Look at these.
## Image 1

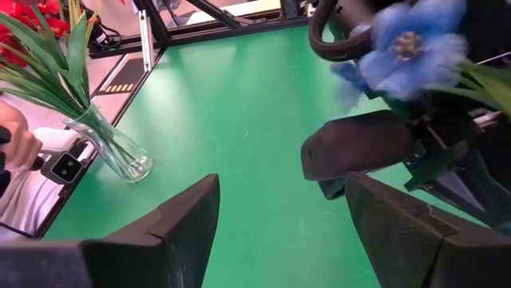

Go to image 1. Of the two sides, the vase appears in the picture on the left.
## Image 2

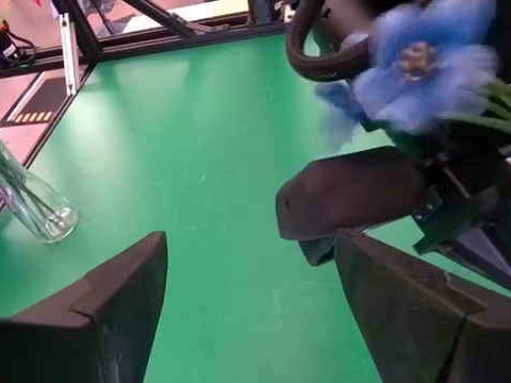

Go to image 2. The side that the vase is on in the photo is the left.
